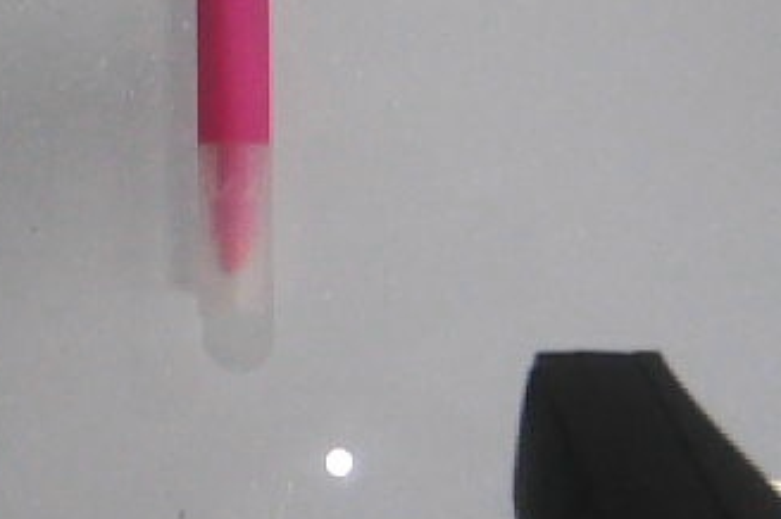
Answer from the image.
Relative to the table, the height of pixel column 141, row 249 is 0.0 centimetres.
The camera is 25.4 centimetres above the table.
